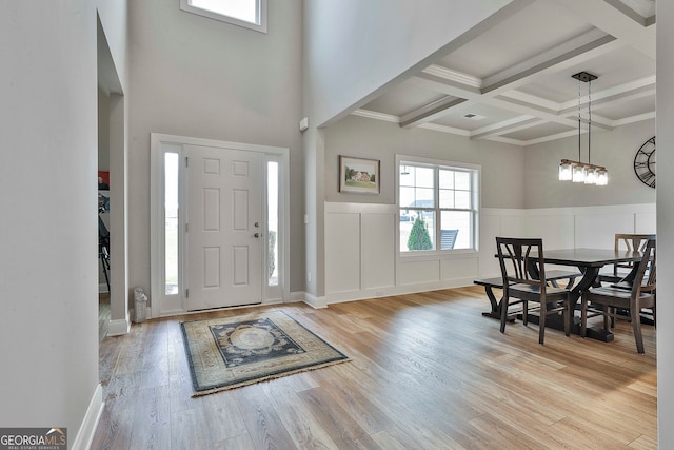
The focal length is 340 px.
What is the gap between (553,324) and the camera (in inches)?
133

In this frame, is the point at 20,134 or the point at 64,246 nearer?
the point at 20,134

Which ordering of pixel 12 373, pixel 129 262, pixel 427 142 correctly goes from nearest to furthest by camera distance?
1. pixel 12 373
2. pixel 129 262
3. pixel 427 142

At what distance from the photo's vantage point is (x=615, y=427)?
1730 mm

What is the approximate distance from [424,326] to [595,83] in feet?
11.1

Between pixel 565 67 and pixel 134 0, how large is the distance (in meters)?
4.61

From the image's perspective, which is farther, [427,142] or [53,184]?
[427,142]

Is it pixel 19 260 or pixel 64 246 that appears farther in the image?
pixel 64 246

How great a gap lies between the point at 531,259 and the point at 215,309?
356 centimetres

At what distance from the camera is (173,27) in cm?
393

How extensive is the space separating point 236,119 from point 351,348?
121 inches

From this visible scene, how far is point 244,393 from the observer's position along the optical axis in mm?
2100

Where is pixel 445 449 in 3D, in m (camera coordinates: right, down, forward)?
(0.51, 1.05, 1.57)

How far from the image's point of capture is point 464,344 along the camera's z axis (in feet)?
9.70

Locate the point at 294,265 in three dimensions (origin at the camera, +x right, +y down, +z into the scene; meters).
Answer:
(-0.58, 0.54, 4.54)

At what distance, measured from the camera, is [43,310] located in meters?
1.14

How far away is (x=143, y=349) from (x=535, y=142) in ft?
22.3

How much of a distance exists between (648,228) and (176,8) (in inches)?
270

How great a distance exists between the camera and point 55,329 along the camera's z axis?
124 centimetres

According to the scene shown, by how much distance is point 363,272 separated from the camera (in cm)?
477

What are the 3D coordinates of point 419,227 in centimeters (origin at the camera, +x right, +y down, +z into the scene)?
(132, 3, 536)

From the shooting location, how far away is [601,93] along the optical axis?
4.05 meters

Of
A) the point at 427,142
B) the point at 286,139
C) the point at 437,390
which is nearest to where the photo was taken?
the point at 437,390
